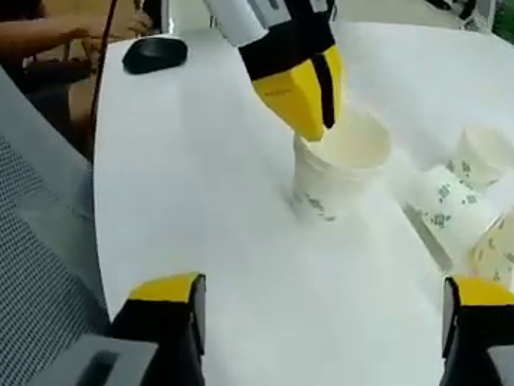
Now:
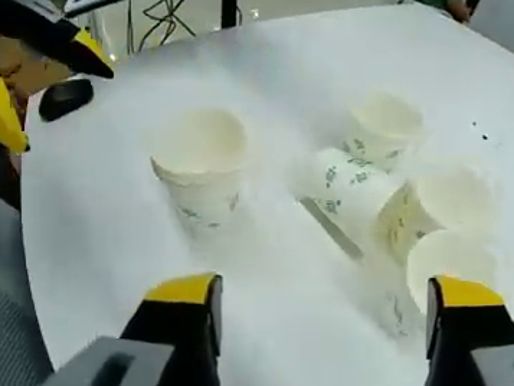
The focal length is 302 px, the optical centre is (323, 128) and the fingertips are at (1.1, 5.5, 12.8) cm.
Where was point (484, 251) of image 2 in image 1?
out of view
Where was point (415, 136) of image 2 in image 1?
[509, 170]
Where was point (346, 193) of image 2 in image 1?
[455, 211]
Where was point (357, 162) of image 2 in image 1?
[466, 184]
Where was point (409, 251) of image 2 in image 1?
[510, 271]
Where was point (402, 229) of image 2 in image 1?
[491, 250]
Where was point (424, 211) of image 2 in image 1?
out of view
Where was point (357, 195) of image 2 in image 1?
[466, 214]
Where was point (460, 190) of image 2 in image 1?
out of view
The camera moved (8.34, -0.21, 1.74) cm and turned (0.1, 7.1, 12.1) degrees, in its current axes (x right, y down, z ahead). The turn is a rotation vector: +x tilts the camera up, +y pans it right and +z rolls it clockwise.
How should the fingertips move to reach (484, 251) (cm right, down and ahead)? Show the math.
Same point in image 1: out of view, so can't triangulate
Depth by eye ≈ 18.0 cm
Right of the camera ≈ 11.5 cm
Down from the camera ≈ 8.8 cm
From the fingertips = (right, down, depth) - fingertips = (11.5, 8.8, 18.0) - (1.1, 5.5, 12.8) = (10.4, 3.3, 5.2) cm
Is that point where the fingertips would close? no
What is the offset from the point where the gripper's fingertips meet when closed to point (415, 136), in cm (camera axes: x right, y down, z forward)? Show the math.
Same point in image 1: (509, 170)
Lens distortion: too large to triangulate
Depth by eye ≈ 27.4 cm
Right of the camera ≈ 8.6 cm
Down from the camera ≈ 0.8 cm
From the fingertips = (right, down, depth) - fingertips = (8.6, 0.8, 27.4) - (1.1, 5.5, 12.8) = (7.5, -4.7, 14.6) cm
Is that point where the fingertips would close? no
